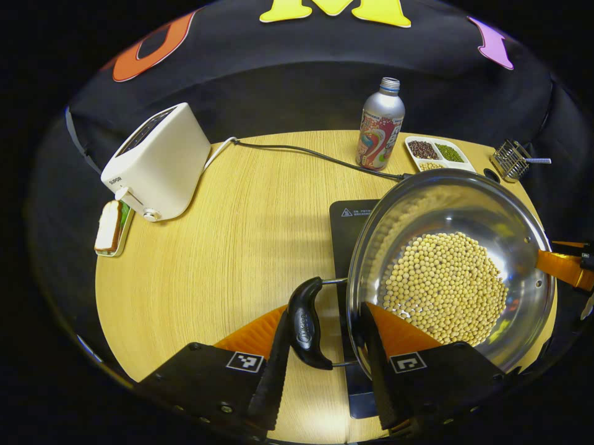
Quick one: depth of the spot at (359,154)?

About 31.2cm from the camera.

Quick one: depth of the spot at (195,213)?

About 32.3cm from the camera.

Quick one: depth of the spot at (369,150)?

About 28.6cm from the camera.

Quick one: depth of the spot at (323,198)?

About 30.5cm from the camera.

